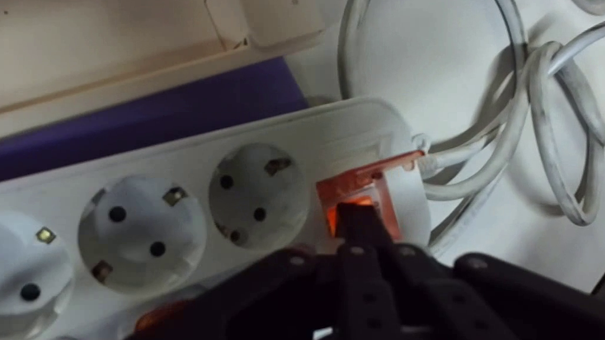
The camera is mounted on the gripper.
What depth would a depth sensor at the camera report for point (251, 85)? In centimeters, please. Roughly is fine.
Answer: 19 centimetres.
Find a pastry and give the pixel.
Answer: Pastry not found.
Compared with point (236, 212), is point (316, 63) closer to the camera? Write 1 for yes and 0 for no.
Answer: 0
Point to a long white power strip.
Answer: (196, 170)
